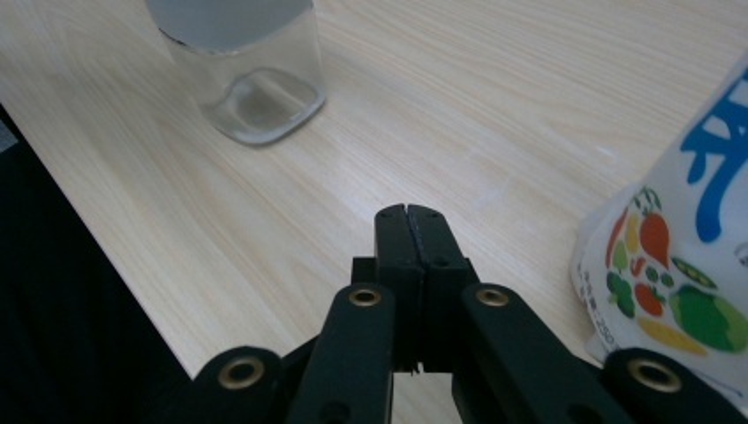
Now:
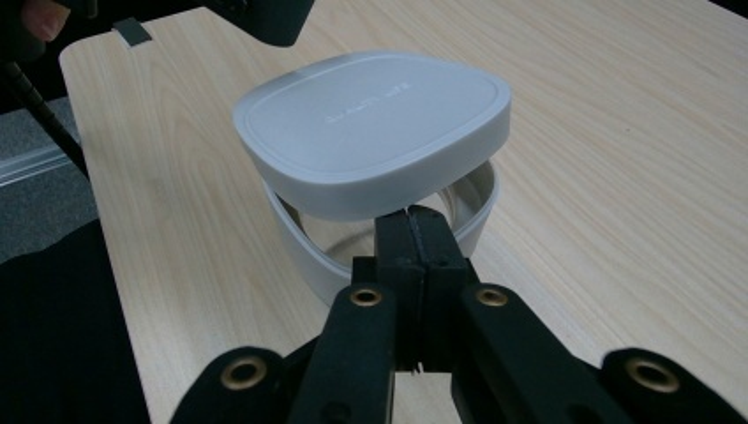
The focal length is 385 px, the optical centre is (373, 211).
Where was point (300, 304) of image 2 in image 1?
[203, 127]
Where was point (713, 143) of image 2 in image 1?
out of view
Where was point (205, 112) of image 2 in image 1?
[95, 23]
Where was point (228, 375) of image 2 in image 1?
on the gripper
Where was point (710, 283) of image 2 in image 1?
[530, 55]
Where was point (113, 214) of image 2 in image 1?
[18, 104]
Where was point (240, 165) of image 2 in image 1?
[135, 52]
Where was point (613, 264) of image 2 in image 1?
[457, 57]
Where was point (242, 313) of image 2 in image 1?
[153, 142]
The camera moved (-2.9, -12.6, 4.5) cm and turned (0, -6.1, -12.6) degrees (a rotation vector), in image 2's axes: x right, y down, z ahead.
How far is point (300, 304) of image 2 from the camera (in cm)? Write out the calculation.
In image 1: (203, 127)
Lens distortion: small
With the camera's turn undone = (203, 127) rotated by (0, 6.1, 12.6) degrees = (271, 101)
Disparity in y = 101 − 304 = -203 px
Pixels from centre = 101 − 211 = -110 px
Depth = (focal length × move down − pixels from centre × move ahead) / disparity = (385 × (-12.6) − (-110) × 4.5) / (-203) = (-4851 − (-495)) / (-203) = -4356 / (-203) = 21.5 cm
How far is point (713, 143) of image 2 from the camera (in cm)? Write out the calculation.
In image 1: out of view, so can't triangulate
Depth ≈ 28.6 cm
